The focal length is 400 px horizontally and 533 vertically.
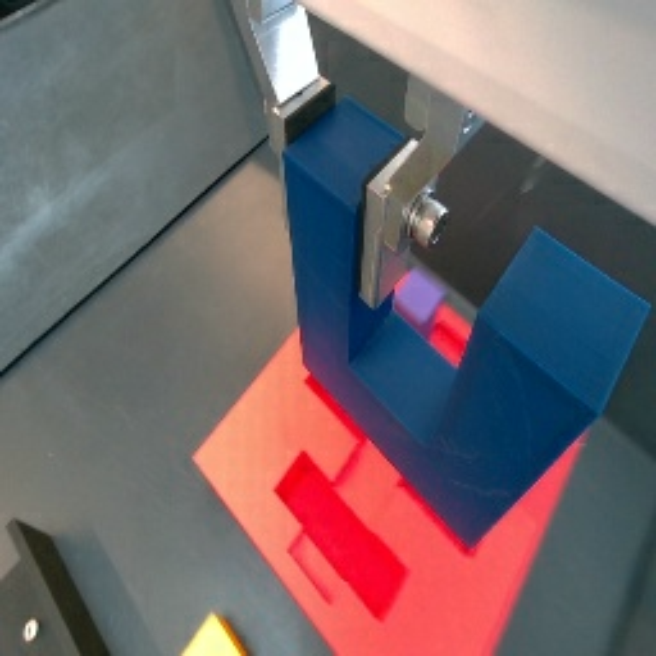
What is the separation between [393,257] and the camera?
0.129m

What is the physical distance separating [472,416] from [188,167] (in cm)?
46.2

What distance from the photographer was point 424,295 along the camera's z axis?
0.315m

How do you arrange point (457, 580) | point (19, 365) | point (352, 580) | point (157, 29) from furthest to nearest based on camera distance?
1. point (157, 29)
2. point (19, 365)
3. point (352, 580)
4. point (457, 580)

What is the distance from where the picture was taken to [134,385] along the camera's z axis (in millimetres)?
406

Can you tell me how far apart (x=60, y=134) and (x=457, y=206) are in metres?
0.430

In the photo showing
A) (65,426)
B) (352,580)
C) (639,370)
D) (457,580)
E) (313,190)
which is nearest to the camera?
(313,190)

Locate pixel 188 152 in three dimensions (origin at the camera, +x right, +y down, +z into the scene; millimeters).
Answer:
(-165, -164, 496)

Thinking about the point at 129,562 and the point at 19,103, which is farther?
the point at 19,103

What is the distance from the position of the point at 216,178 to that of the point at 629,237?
44.0 cm

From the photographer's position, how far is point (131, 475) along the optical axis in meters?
0.369

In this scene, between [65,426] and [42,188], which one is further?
[42,188]

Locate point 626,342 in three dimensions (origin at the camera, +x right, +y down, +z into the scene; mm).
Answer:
(70, 3, 91)

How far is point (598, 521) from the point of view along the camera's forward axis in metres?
0.350

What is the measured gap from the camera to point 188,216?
497 mm

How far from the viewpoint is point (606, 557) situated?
339mm

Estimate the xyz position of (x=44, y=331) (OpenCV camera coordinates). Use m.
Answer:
(-0.295, 0.004, 0.424)

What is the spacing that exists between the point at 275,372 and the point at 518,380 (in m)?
0.268

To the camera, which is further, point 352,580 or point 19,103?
point 19,103

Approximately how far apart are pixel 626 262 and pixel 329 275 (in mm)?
314

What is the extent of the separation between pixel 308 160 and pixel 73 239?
412mm

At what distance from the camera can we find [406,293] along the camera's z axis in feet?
1.040

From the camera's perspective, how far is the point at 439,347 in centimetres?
37.2
